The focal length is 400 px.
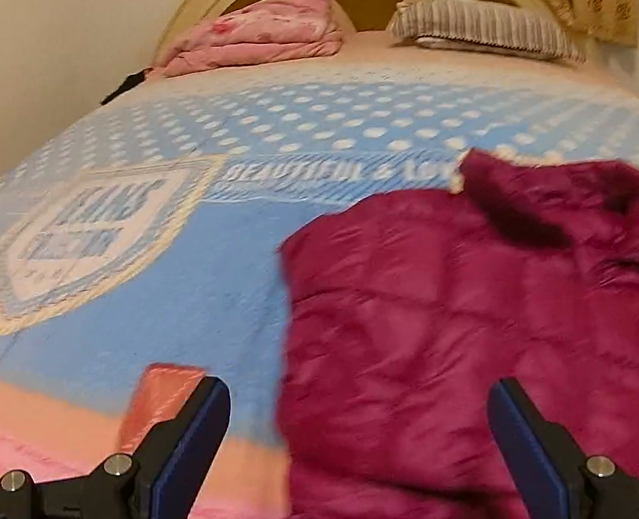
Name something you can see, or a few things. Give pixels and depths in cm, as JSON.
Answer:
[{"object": "folded pink blanket", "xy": [261, 33], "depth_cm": 106.6}, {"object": "bedspread", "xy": [124, 282], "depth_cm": 33.7}, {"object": "jacket", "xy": [550, 348], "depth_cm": 20.6}, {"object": "striped pillow", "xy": [484, 27], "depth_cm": 103.9}]

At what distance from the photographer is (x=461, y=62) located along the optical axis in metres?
0.956

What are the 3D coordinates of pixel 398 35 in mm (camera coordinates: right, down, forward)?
(235, -710, 1114)

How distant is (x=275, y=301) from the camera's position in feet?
0.991

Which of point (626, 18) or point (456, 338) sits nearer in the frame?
point (456, 338)

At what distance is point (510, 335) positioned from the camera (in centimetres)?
21.9

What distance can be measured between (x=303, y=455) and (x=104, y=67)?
2.090 m

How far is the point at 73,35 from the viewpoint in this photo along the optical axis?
1.530 m

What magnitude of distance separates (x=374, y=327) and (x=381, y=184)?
23.3cm

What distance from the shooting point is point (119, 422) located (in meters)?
0.226

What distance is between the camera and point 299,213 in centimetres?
39.5

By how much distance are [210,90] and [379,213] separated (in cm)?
72.7

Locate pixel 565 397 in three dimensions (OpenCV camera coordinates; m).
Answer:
(0.131, 0.074, 0.178)

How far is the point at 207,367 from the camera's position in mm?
259

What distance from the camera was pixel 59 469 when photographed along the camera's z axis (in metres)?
0.197

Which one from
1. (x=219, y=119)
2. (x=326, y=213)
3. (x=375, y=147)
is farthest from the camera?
(x=219, y=119)

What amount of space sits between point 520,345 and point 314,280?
144mm

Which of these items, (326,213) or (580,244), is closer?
(580,244)
